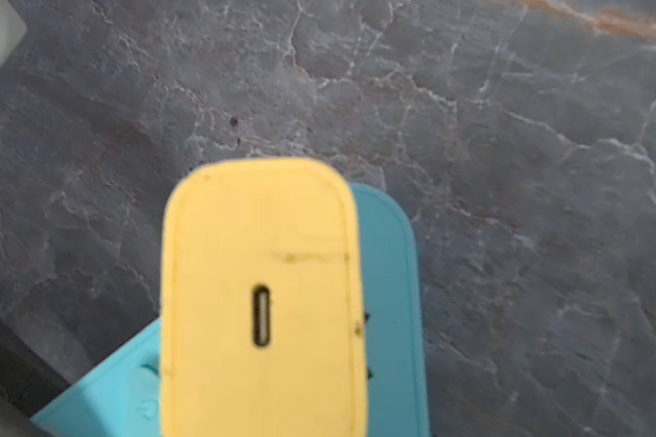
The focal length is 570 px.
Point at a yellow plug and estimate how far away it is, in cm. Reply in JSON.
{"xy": [262, 326], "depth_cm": 7.3}
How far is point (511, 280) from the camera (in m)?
0.136
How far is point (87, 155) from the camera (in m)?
0.180
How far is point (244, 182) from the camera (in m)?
0.076
